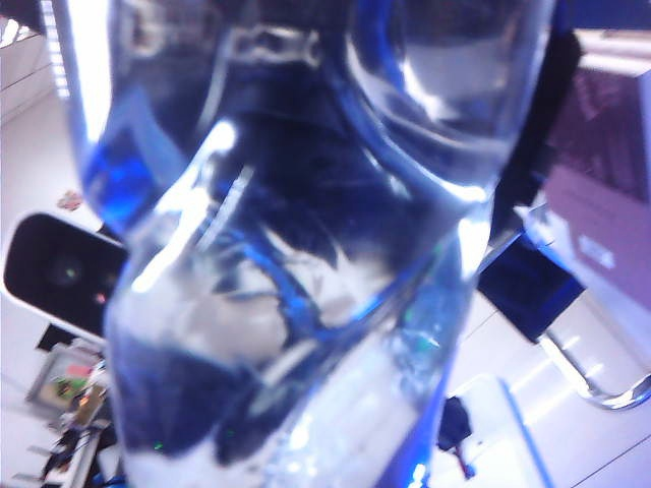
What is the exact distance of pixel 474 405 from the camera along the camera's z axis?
2.019ft

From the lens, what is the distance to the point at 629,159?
12.48 inches

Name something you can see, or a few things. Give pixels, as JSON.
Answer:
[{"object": "clear mineral water bottle", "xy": [304, 255]}]

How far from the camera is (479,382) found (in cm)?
62.5

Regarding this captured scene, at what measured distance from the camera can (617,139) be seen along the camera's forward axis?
0.32 m

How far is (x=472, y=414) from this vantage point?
61.0 centimetres

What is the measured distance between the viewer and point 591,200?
38.4 cm

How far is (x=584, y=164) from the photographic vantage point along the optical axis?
0.37 m
